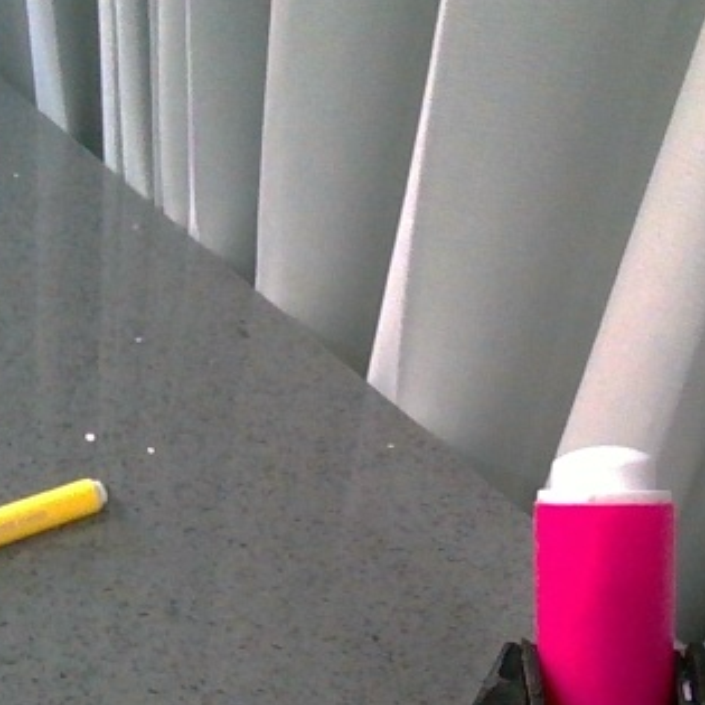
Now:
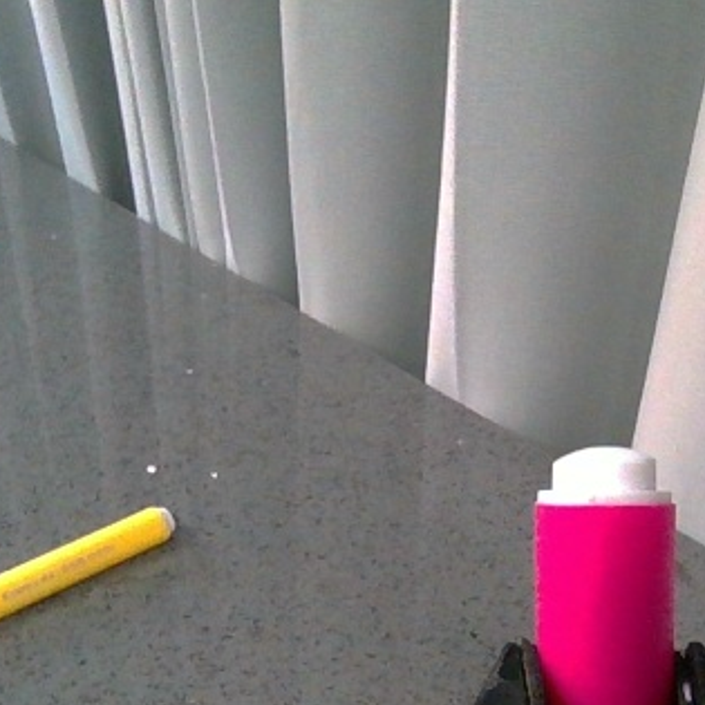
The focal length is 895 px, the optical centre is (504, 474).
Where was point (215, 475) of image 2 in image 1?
[152, 451]
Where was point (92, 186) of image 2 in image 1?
[61, 125]
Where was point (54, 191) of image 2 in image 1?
[22, 124]
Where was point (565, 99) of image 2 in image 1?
[527, 145]
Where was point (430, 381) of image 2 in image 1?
[371, 380]
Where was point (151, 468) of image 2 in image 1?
[89, 436]
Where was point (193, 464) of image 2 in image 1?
[131, 436]
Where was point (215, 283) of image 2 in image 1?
[175, 248]
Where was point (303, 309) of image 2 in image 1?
[258, 289]
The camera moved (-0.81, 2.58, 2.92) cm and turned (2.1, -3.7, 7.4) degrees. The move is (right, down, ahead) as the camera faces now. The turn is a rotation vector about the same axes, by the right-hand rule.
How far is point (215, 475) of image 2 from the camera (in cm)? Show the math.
Match in image 1: (152, 451)
Lens distortion: small
With the camera's turn undone = (152, 451) rotated by (-2.1, 3.7, -7.4) degrees = (219, 525)
Parallax in y = 525 - 475 = 50 px
Pixels from centre = 525 - 474 = 51 px
Depth = (focal length · move down - pixels from centre · move ahead) / parallax = (895 · 2.58 - 51 · 2.92) / 50 = (2309.1 - 148.92) / 50 = 2160.18 / 50 = 43.2 cm
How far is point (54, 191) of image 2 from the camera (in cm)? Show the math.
Match in image 1: (22, 124)
Lens distortion: small
With the camera's turn undone = (22, 124) rotated by (-2.1, 3.7, -7.4) degrees = (63, 230)
Parallax in y = 230 - 191 = 39 px
Pixels from centre = 230 - 474 = -244 px
Depth = (focal length · move down - pixels from centre · move ahead) / parallax = (895 · 2.58 - (-244) · 2.92) / 39 = (2309.1 - (-712.48)) / 39 = 3021.58 / 39 = 77.5 cm
